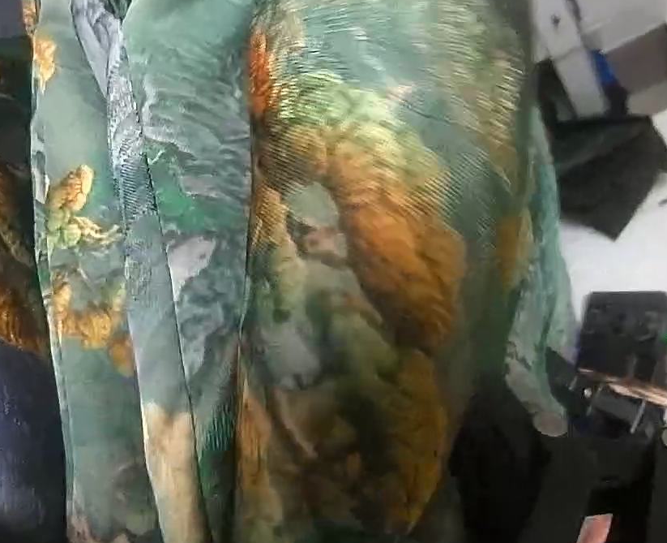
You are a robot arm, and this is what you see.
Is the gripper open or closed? The gripper can't be made out clearly, so I can't tell whether it is open or closed.
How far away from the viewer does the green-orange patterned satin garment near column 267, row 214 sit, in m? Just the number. 0.068
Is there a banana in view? No, there isn't.
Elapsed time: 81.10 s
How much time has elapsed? 81.10 s
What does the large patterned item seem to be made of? Shiny, satin-like fabric
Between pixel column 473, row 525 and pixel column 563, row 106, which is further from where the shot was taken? pixel column 563, row 106
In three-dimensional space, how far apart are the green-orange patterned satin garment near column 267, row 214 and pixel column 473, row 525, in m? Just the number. 0.066
